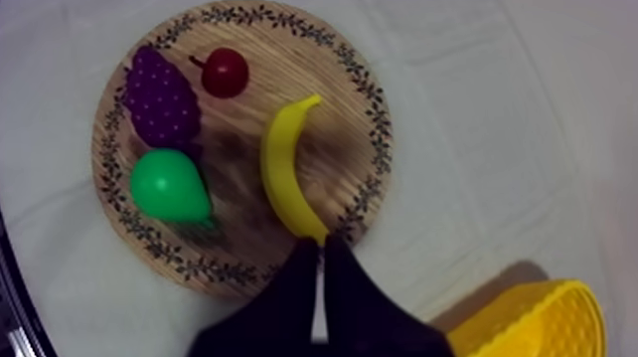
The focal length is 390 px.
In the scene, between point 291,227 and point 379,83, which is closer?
point 291,227

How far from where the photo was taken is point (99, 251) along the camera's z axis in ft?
1.097

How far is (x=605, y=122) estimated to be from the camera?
39.7 centimetres

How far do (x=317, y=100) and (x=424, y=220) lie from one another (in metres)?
0.169

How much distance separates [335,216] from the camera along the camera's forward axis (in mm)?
375

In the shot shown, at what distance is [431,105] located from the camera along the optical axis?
0.418 m

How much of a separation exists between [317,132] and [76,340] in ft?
1.109

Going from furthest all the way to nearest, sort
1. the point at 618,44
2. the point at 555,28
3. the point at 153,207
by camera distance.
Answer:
the point at 555,28, the point at 618,44, the point at 153,207

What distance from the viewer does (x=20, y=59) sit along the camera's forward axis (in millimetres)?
330

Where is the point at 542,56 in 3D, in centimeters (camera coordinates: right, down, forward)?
(30.8, -17.1, 45.3)

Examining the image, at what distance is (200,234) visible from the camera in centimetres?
35.2

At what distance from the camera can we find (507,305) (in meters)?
0.344

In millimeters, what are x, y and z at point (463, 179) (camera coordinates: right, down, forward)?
(163, 1, 416)

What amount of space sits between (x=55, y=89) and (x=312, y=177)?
298 mm

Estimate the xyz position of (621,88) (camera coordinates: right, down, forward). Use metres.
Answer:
(0.371, -0.112, 0.359)

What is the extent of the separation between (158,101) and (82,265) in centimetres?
18.2

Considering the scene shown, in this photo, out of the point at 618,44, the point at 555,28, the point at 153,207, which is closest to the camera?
the point at 153,207

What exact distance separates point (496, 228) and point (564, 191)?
0.133 m

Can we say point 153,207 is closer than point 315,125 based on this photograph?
Yes

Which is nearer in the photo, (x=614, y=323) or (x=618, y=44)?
(x=618, y=44)

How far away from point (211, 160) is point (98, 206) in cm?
12.6

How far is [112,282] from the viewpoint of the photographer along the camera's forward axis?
33.4 cm

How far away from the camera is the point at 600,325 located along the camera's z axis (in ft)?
1.067
